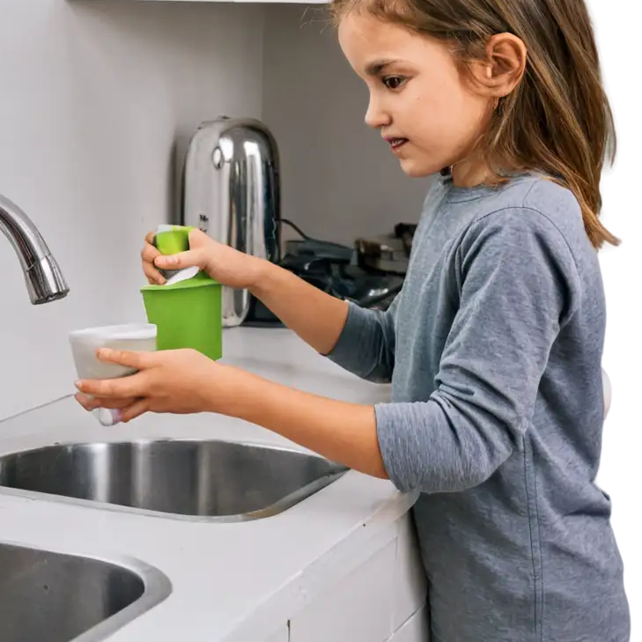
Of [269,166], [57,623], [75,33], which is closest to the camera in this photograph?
[57,623]

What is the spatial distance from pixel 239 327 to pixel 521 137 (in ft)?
2.94

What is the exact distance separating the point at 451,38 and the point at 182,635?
0.59 metres

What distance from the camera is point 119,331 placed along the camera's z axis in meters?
1.15

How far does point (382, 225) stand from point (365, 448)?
119 centimetres

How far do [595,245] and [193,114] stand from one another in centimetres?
89

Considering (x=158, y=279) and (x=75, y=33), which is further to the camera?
(x=75, y=33)

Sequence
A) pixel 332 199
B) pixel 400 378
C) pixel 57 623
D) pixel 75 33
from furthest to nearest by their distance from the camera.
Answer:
pixel 332 199 > pixel 75 33 > pixel 400 378 > pixel 57 623

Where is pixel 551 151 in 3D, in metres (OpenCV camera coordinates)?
(0.22, -0.16, 1.25)

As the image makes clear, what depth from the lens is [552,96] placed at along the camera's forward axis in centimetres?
122

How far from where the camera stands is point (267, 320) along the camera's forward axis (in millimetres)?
2083

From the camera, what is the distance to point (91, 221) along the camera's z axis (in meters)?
1.69

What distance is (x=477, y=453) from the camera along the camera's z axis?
3.68 feet

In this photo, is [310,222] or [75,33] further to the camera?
[310,222]

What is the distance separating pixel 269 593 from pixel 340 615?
0.16 metres

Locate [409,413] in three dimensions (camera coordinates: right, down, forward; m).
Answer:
(0.08, 0.08, 1.13)

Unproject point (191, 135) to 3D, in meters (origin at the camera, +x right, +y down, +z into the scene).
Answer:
(-0.19, -0.28, 1.96)

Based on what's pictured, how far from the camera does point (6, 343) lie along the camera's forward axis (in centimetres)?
151

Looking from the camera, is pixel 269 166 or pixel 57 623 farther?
pixel 269 166

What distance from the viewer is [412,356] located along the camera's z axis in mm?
1267

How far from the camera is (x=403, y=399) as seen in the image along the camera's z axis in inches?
50.5

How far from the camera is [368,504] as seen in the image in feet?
3.97

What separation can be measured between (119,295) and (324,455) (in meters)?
0.69
